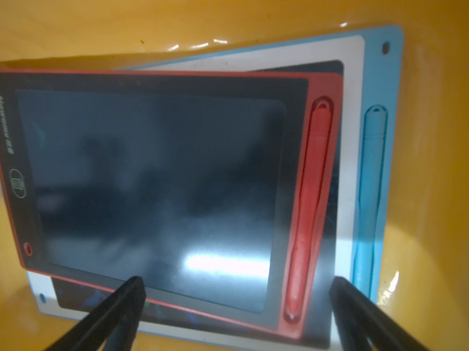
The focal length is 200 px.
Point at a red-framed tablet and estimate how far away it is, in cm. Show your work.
Position in the image: (164, 174)
Edge pixels: (157, 303), (162, 72)
Apparent size = √((162 − 157)² + (303 − 72)²) = 231 px
True size ≈ 13.5 cm
Distance = focal length × true size / apparent size = 200 × 13.5 / 231 = 11.7 cm
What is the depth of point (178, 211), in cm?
11.9
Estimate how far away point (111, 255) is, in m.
0.134
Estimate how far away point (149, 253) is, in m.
0.128
